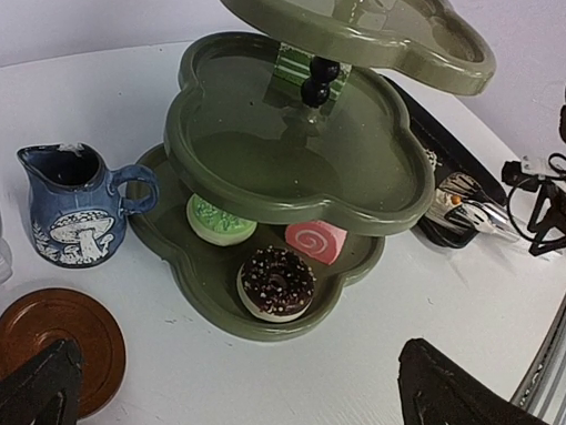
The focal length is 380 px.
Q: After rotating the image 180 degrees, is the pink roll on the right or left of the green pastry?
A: left
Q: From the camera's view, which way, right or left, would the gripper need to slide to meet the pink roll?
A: right
